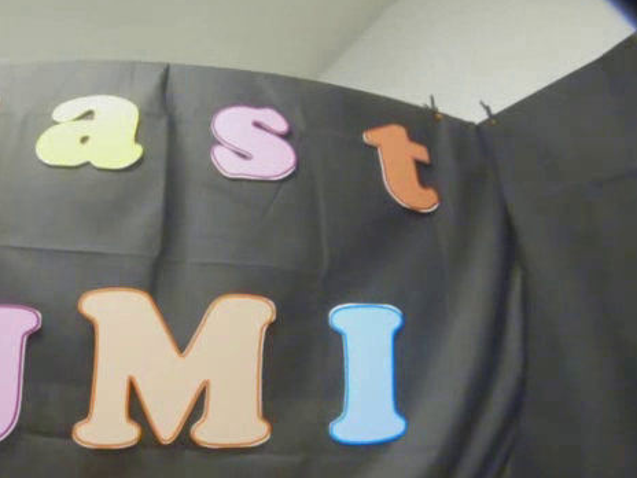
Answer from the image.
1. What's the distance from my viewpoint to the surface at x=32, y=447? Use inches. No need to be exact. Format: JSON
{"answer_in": 21}
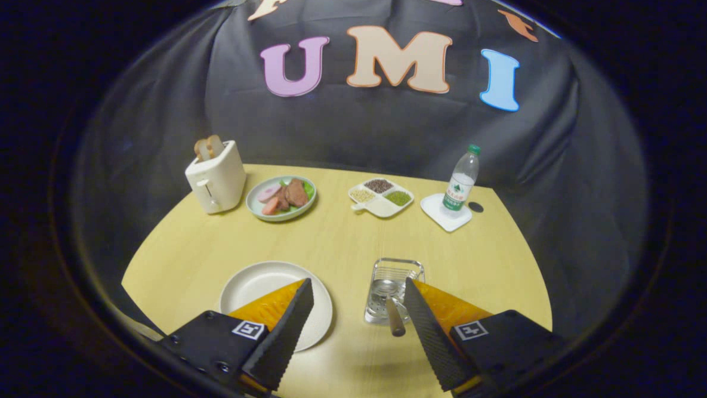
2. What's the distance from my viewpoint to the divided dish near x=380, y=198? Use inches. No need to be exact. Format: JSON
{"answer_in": 21}
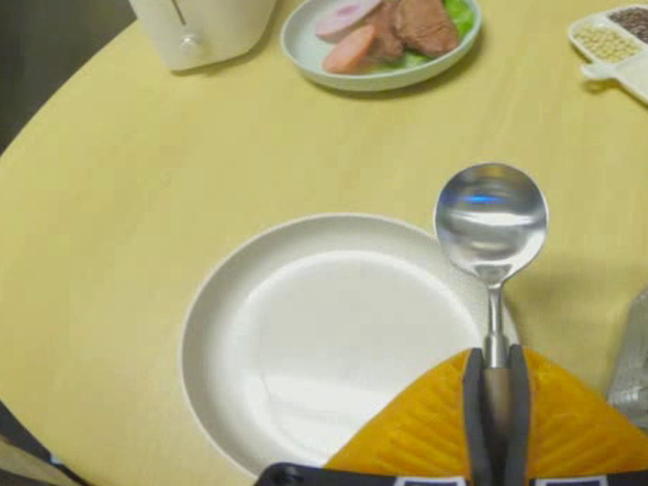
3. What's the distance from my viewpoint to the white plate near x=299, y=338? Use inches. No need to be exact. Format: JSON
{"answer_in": 12}
